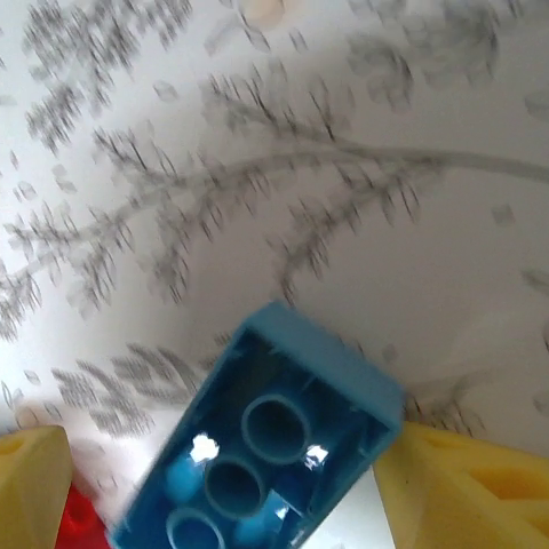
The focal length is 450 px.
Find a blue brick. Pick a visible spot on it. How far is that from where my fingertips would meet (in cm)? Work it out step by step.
Where the fingertips would meet: pixel (222, 444), depth ≈ 9.3 cm
Blue brick: pixel (283, 389), depth ≈ 8.0 cm
Forward = object depth − fingertip depth = 8.0 − 9.3 = -1.3 cm
Right of the fingertips ≈ 1.1 cm
Down from the fingertips ≈ -1.5 cm
Total distance = √(forward² + right² + down²) = √((-1.3)² + 1.1² + (-1.5)²) = 2.3 cm
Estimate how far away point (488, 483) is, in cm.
7.1
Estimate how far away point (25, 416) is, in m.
0.138
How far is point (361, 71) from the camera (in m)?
0.088
